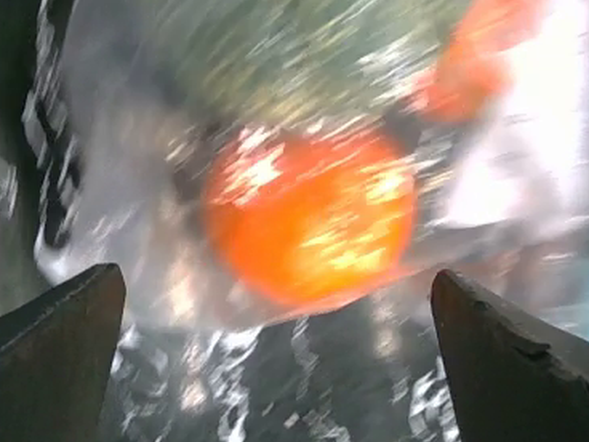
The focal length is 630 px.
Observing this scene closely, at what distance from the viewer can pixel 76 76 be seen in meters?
0.233

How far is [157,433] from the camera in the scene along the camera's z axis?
27.7cm

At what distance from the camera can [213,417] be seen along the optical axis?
0.940ft

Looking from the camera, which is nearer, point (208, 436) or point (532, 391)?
point (532, 391)

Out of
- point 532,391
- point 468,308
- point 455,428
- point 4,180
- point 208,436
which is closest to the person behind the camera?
point 532,391

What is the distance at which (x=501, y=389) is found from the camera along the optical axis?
0.342 ft

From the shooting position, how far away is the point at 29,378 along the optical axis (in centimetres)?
9.6

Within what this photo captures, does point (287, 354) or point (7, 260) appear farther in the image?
point (287, 354)

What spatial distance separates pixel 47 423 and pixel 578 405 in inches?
3.20

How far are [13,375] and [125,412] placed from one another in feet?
0.625

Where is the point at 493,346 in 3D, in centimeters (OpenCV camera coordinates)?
(3.4, 2.1, 10.8)

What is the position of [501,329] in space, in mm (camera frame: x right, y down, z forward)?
(35, 18, 105)

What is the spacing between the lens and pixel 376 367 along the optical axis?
31.9 cm

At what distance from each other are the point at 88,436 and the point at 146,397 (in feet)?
0.489

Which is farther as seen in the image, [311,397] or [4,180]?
[311,397]

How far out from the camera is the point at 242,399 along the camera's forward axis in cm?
29.1

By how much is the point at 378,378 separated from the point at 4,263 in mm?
187

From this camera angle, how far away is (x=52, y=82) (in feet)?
0.754

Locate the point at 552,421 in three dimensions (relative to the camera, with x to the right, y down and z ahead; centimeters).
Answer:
(3.5, 2.7, 8.5)

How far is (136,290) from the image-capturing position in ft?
0.845

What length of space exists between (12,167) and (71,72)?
0.137 feet

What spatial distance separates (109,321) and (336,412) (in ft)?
0.654

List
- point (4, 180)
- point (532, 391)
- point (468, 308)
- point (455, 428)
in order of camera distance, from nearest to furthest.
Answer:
point (532, 391), point (468, 308), point (4, 180), point (455, 428)
